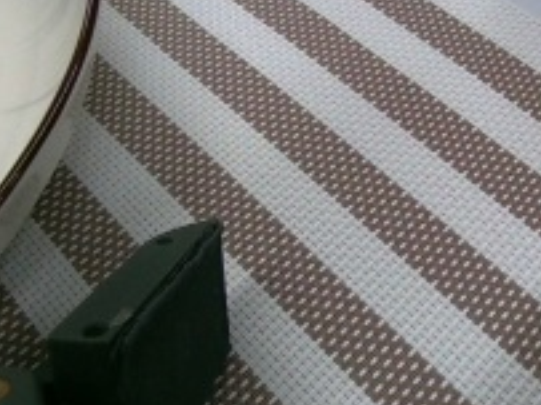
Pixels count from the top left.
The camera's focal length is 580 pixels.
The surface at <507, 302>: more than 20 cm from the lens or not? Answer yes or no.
No.
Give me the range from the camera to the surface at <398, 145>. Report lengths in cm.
12 cm.
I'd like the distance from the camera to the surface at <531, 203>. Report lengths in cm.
11 cm.
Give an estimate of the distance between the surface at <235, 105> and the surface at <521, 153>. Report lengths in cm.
6 cm.
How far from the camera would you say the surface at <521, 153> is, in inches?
5 in.
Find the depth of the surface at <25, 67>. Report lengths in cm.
14 cm.
